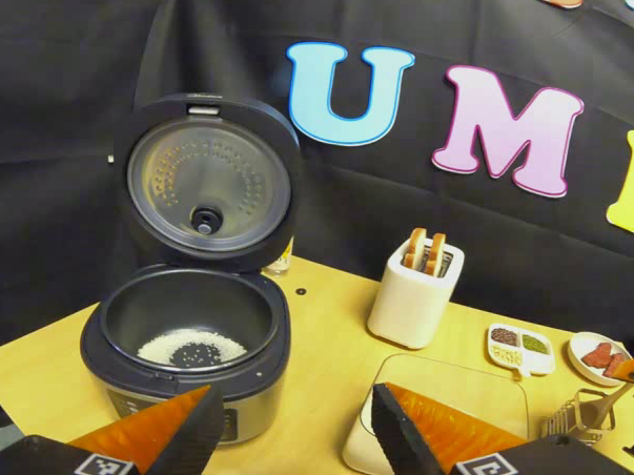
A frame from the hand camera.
The surface at (448, 310) and the surface at (204, 144): which of them is farther from the lens? Format: JSON -> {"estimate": "surface at (448, 310)"}
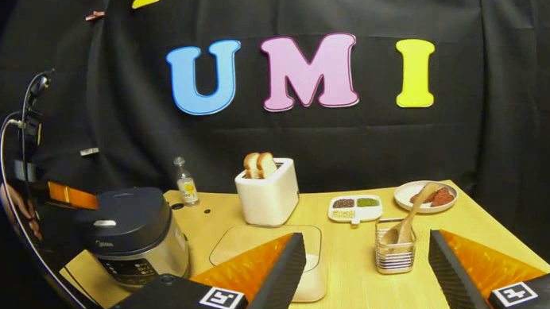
The surface at (426, 191) and the surface at (443, 35): which of them is farther from the lens? Format: JSON -> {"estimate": "surface at (443, 35)"}
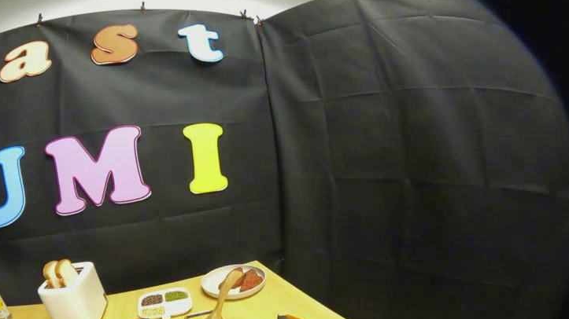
The surface at (242, 62) and the surface at (352, 179): which of them is farther from the lens? Format: JSON -> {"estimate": "surface at (242, 62)"}
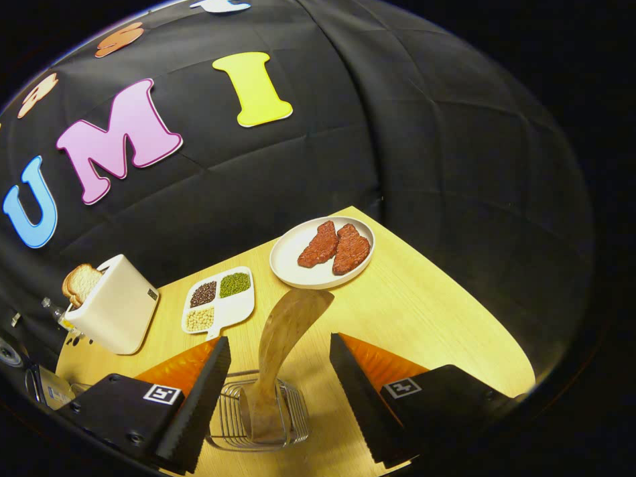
The surface at (409, 301) and the surface at (421, 131): which of them is farther from the lens? Format: JSON -> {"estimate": "surface at (421, 131)"}
